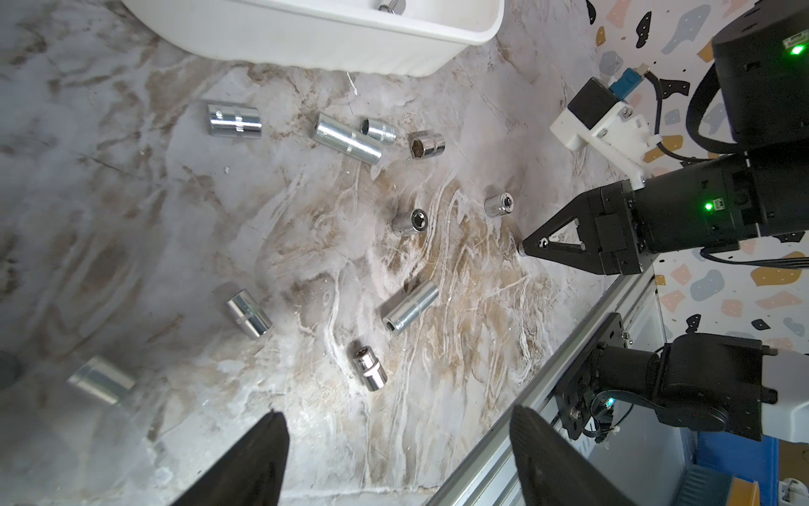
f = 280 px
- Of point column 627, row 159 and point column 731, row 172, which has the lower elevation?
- Point column 627, row 159.
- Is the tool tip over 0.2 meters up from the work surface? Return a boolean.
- False.
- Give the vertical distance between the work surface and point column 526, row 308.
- Approximately 0.000 meters.
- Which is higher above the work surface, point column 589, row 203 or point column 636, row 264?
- Point column 636, row 264.
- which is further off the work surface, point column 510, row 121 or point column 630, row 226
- Point column 630, row 226.
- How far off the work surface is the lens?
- Approximately 0.187 meters.
